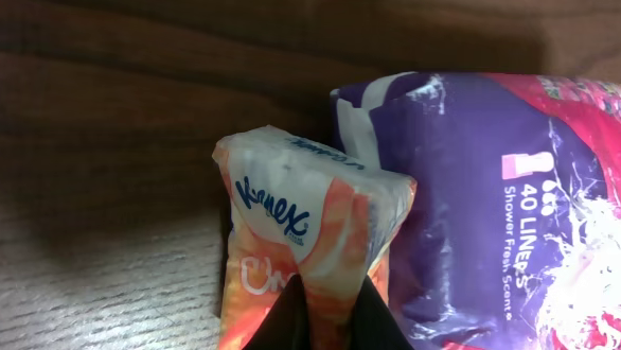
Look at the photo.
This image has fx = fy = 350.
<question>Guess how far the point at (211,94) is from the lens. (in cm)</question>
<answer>10.7</answer>
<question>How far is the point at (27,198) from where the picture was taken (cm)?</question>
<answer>9.2</answer>
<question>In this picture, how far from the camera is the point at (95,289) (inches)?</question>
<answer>4.1</answer>
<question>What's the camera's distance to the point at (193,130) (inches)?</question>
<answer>4.2</answer>
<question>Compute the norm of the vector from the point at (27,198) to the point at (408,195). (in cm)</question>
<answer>9.7</answer>
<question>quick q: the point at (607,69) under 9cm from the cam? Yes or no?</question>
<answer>no</answer>
